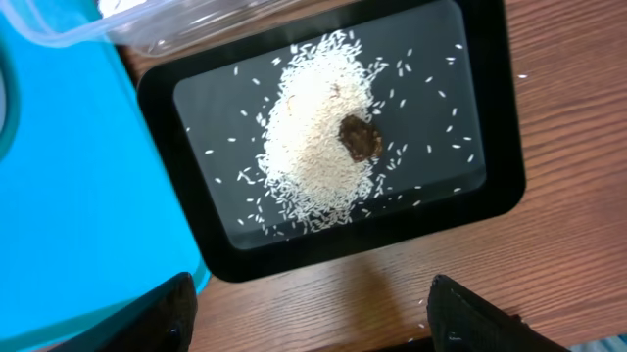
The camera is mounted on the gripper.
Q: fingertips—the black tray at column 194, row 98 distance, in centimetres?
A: 22.5 cm
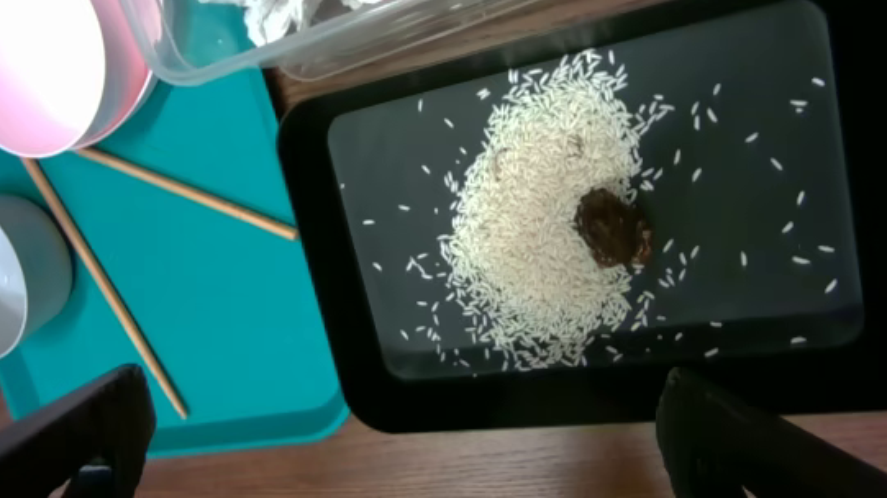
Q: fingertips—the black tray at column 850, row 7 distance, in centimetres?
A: 25.2 cm
